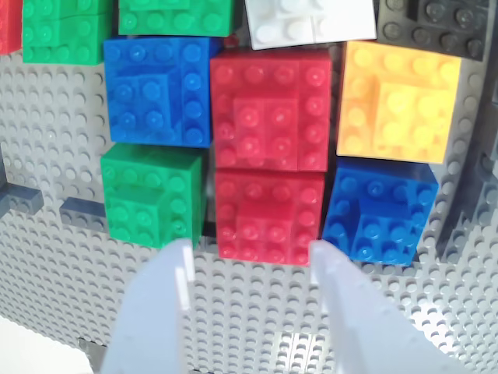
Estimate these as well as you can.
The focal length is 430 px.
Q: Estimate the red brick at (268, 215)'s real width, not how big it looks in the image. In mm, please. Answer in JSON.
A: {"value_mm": 32}
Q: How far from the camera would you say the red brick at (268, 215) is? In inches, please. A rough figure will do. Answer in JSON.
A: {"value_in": 5}
